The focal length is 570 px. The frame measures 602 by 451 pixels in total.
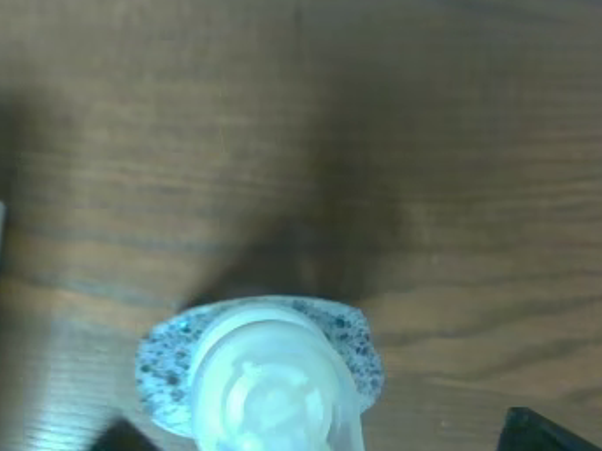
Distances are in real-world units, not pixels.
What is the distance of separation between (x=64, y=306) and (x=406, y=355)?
0.559 feet

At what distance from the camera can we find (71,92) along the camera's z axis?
28.1 cm

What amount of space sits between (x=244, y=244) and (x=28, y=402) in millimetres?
132

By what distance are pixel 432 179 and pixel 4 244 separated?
0.714 ft

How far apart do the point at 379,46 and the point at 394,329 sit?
0.470 ft

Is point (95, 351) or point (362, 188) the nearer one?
point (95, 351)

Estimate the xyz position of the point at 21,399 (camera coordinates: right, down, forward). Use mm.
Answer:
(-137, 86, 261)

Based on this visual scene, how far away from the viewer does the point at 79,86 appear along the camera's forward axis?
0.924 ft

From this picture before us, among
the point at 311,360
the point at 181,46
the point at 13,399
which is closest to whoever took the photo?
the point at 311,360

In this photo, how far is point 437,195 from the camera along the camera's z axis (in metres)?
0.298

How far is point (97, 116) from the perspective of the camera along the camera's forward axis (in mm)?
281

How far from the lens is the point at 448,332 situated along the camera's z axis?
0.290 m

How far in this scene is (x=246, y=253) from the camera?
283mm

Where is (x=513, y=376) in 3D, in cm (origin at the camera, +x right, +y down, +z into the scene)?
(10.1, 7.4, 29.2)

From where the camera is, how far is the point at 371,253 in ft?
0.952

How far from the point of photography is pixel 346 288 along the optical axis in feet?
0.941

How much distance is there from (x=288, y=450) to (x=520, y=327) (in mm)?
211

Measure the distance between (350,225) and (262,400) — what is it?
0.183 meters

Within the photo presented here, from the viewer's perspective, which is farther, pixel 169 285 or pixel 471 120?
pixel 471 120

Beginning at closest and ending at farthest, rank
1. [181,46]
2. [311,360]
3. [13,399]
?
[311,360]
[13,399]
[181,46]

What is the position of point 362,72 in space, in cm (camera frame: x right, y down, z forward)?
(3.0, -7.8, 30.0)

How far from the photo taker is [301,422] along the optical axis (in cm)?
11.5

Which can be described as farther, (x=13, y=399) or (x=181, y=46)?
(x=181, y=46)
